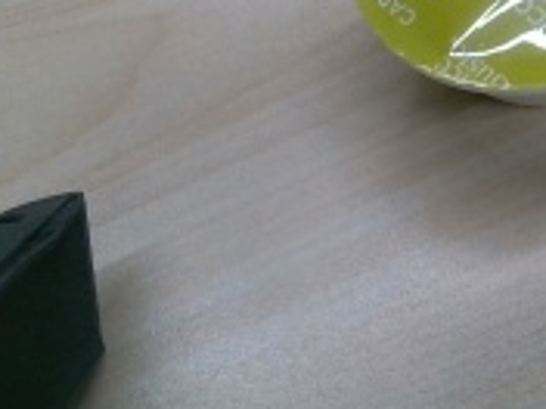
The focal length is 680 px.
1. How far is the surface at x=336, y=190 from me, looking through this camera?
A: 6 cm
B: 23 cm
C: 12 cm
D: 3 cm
C
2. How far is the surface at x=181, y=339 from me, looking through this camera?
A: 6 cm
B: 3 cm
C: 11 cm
C
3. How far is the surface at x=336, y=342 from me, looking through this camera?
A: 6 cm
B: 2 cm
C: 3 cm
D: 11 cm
D
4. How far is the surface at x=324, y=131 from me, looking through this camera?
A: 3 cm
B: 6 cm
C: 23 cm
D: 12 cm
D
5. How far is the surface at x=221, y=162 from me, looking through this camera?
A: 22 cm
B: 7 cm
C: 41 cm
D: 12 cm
D
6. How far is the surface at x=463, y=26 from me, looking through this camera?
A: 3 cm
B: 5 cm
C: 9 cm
C
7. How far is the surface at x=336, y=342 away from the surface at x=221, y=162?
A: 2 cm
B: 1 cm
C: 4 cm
C
